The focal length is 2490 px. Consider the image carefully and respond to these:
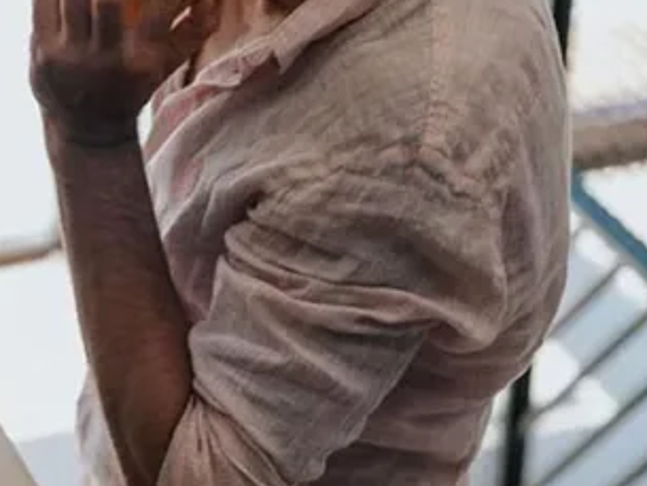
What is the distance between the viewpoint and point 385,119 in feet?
5.15

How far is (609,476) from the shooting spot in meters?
3.10

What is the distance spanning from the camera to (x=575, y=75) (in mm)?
2601

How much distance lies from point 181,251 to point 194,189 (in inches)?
1.7

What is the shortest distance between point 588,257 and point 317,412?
1923 millimetres

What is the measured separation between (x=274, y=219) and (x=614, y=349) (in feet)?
4.03

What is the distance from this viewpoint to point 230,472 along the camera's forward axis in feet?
5.22

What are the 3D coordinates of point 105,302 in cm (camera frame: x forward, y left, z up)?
(164, 14, -4)

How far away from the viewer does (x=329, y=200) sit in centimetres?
155

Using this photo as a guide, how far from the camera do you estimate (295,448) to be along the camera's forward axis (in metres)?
1.59

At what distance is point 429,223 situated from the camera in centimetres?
156

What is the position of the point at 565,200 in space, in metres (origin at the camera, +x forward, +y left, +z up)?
(1.69, -0.16, 0.03)

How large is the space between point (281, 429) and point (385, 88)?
22 cm

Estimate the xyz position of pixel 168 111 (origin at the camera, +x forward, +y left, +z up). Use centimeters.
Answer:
(176, 11, 9)

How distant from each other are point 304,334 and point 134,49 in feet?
0.74

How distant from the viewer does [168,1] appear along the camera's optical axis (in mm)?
1622

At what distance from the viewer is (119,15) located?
1606mm

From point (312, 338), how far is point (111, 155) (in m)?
0.20
